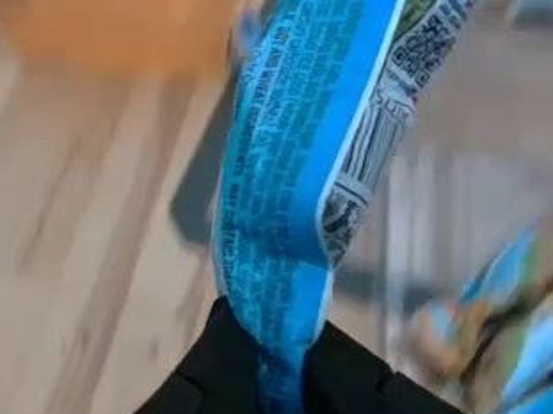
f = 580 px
The point at [440, 372] has a depth from the camera of 32.9 cm.
Relative to the camera, the point at [500, 121] sits at a depth of 43.2 cm.
The shiny blue foil-wrapped granola bar located at [335, 132] lies at roughly 8.4 cm from the camera.
As the crow flies, the shiny blue foil-wrapped granola bar located at [335, 132] to the point at [210, 189] is 31.6 cm.
Between the point at [500, 121] and the point at [312, 329], the distance is 38.8 cm.
The depth gap between the point at [116, 361] and the farther point at [454, 82] is 11.2 cm.
In this image, the depth of the point at [210, 189] is roughly 39.6 cm.
